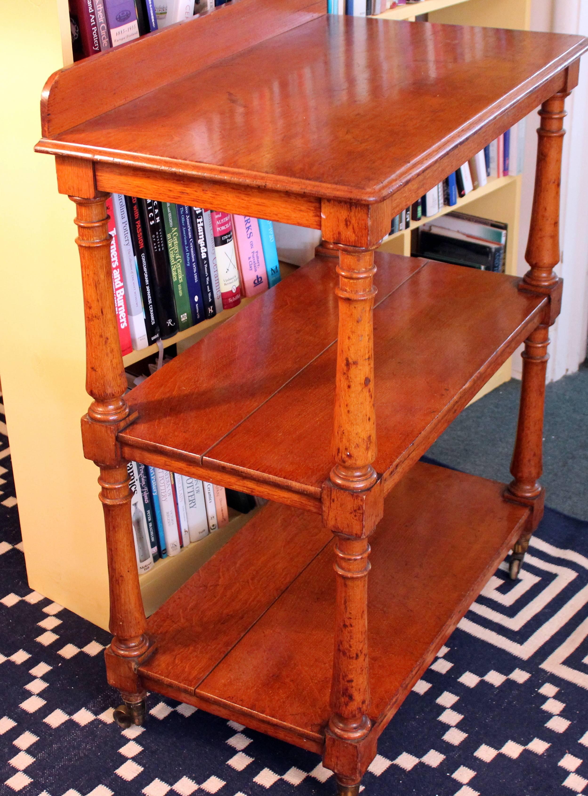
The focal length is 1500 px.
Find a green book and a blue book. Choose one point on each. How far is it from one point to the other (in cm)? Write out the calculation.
Green book: pixel (177, 267), depth: about 236.1 cm
Blue book: pixel (191, 263), depth: about 238.0 cm
Difference across the image: about 2.1 cm
Depth difference = 238.0 - 236.1 = 1.9 cm
Straight-line distance = sqrt(difference across the image^2 + depth difference^2) = sqrt(2.1^2 + 1.9^2) = 2.8 cm
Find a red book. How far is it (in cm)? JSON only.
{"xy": [118, 284], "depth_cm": 228.5}
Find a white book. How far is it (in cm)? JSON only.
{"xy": [130, 275], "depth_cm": 229.3}
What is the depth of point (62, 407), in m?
2.430
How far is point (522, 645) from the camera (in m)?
2.529
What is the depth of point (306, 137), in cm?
193.4
